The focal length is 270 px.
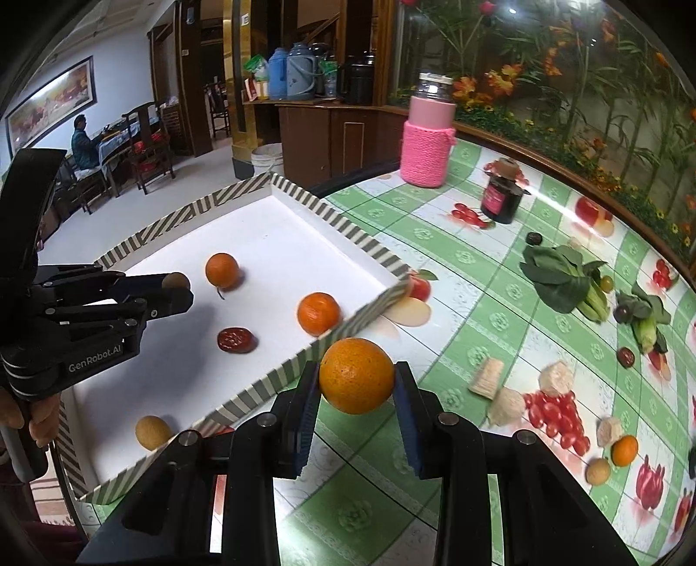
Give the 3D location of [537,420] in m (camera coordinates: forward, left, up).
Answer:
(0.161, -0.145, -0.096)

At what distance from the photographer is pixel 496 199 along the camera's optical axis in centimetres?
32.3

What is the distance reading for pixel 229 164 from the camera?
2.349 metres

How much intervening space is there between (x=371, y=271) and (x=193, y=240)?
20.2 centimetres

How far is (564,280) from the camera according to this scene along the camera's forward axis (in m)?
0.231

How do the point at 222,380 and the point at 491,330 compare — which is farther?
the point at 491,330

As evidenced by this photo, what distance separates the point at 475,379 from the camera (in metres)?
0.178

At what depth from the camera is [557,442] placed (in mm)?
146

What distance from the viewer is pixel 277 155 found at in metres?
1.580

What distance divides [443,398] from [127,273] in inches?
13.39

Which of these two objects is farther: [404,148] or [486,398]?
[404,148]

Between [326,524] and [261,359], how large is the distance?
12.4cm

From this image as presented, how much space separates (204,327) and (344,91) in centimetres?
141.6

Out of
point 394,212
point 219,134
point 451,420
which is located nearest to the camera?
point 451,420

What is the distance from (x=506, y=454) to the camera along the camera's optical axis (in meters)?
0.063

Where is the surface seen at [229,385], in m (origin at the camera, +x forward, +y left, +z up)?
(0.170, 0.089, -0.061)

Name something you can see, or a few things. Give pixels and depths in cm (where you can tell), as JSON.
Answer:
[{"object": "green checked tablecloth", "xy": [435, 270], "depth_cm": 26.4}, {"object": "person", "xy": [83, 139]}, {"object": "pink knitted bottle", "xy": [426, 144], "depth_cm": 33.4}, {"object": "dark jar", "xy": [503, 196], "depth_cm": 31.5}, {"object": "pale longan", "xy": [152, 432], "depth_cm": 12.0}]

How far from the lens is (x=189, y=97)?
211.2 centimetres
